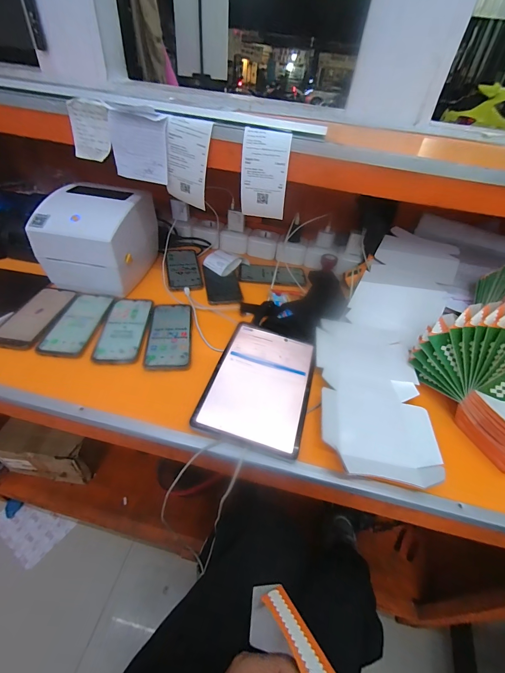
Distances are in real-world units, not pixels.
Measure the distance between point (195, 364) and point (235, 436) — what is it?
6.03 inches

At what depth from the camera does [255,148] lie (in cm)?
48.8

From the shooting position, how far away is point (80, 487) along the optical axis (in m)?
0.963

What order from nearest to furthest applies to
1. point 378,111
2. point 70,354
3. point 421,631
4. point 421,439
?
point 421,439
point 70,354
point 378,111
point 421,631

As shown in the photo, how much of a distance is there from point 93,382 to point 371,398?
1.504 ft

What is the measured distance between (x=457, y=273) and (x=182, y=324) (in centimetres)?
61.7

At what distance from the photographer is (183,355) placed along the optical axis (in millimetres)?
530

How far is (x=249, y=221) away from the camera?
2.748 ft

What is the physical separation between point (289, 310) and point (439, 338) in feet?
0.925

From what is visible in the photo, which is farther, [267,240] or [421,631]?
[421,631]

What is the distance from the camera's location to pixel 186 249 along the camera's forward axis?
78.7cm

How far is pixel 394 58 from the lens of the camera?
63.0 cm

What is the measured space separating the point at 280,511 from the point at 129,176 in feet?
2.272

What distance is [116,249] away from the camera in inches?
22.35

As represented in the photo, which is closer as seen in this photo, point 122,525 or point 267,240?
point 267,240

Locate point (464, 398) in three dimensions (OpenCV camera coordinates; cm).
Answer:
(32.4, 9.5, 45.0)

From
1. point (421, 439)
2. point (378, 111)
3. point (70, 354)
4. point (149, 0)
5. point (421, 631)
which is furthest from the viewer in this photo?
point (149, 0)

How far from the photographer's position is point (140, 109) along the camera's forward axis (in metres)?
0.482

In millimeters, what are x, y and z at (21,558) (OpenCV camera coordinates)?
(-734, 705, 935)

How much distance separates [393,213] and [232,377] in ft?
1.906

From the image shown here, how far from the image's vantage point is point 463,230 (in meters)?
0.764

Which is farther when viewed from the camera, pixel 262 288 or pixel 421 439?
pixel 262 288

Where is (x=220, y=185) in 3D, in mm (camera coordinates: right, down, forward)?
(-81, -381, 741)
